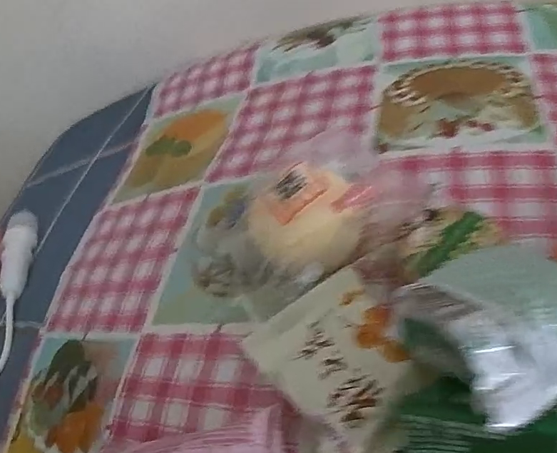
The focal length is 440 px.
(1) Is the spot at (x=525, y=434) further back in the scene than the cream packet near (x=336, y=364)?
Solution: No.
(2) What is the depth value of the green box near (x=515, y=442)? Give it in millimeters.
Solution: 101
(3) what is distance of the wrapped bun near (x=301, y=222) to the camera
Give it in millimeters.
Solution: 201
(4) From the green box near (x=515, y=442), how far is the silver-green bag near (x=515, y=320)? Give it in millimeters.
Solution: 37
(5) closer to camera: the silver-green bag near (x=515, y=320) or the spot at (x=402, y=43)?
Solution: silver-green bag near (x=515, y=320)
